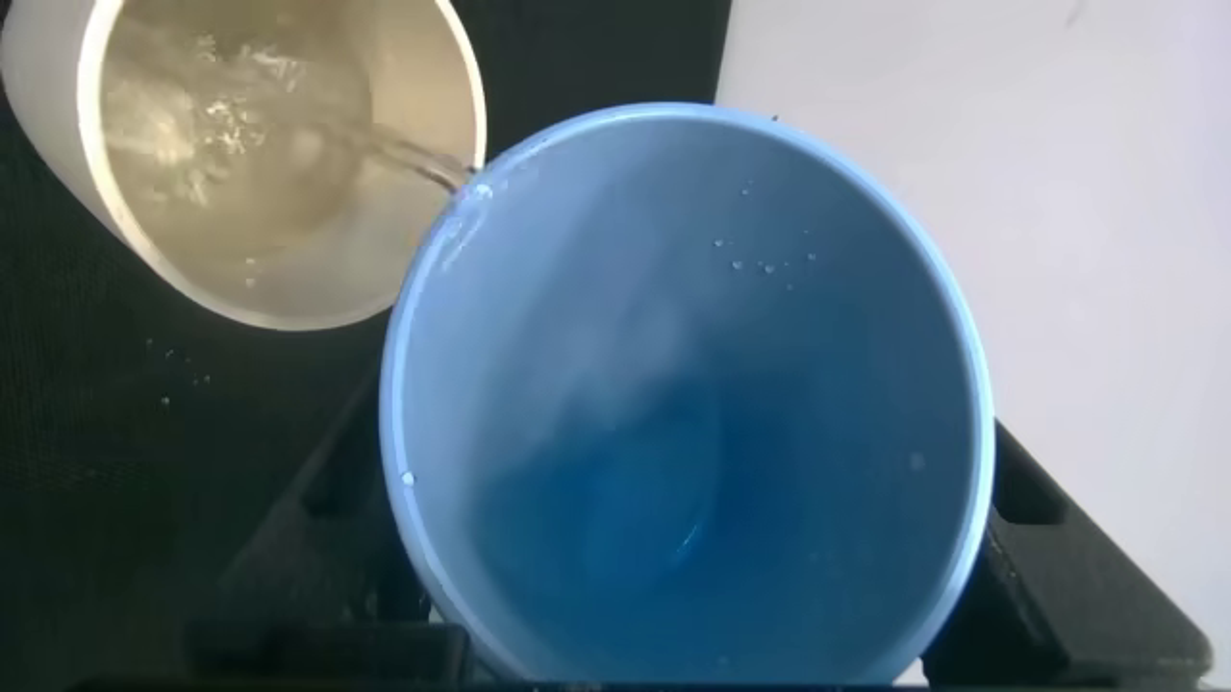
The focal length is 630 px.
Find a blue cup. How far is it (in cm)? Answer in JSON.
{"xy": [683, 395], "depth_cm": 12.7}
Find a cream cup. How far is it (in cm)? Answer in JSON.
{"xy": [251, 154], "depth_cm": 17.4}
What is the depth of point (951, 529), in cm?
7.6
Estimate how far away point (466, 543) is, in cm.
8.7
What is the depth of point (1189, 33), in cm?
35.2
